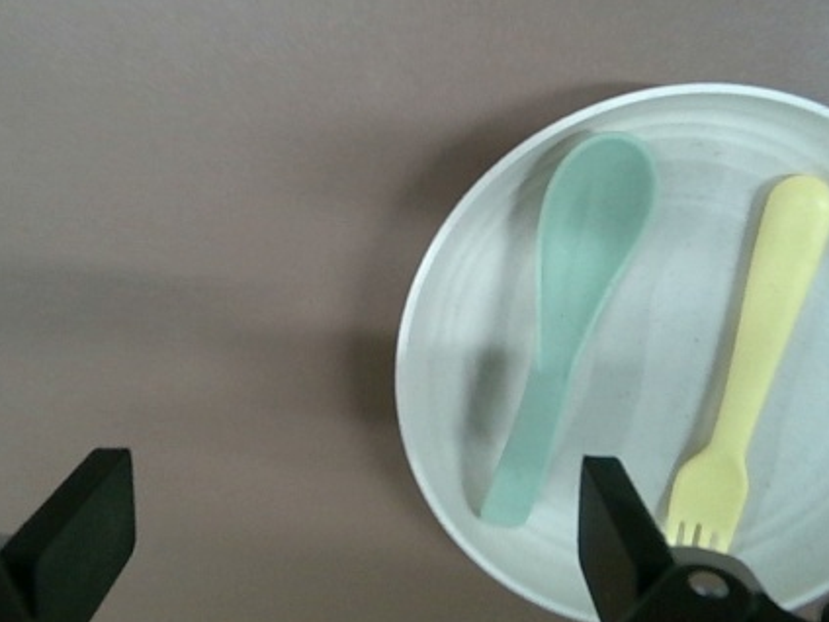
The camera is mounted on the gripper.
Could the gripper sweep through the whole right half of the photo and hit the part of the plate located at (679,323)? yes
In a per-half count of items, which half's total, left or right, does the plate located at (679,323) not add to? left
